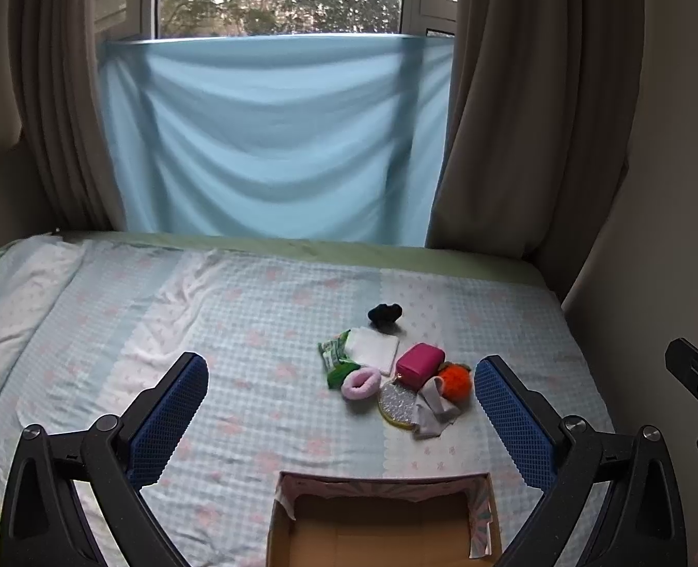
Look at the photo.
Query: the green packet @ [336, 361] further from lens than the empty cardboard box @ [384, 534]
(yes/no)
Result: yes
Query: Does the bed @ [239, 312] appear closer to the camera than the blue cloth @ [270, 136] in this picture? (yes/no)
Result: yes
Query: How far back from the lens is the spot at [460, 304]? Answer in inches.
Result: 31.1 in
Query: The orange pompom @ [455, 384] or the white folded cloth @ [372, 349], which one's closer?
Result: the orange pompom
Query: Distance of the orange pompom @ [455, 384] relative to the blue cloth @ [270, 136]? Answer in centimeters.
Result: 90.4 cm
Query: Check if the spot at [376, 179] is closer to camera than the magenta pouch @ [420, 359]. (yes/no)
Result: no
